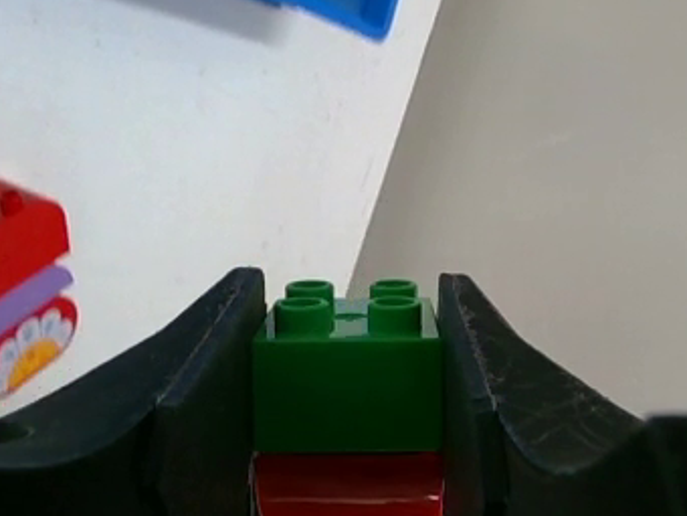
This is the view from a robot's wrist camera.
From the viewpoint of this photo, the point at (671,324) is 84.9cm away.
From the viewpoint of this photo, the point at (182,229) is 54.7cm away.
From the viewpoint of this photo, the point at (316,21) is 60.7cm away.
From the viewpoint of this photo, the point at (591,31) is 87.5cm away.
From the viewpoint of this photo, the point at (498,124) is 92.0cm away.
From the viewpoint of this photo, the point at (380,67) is 75.3cm away.
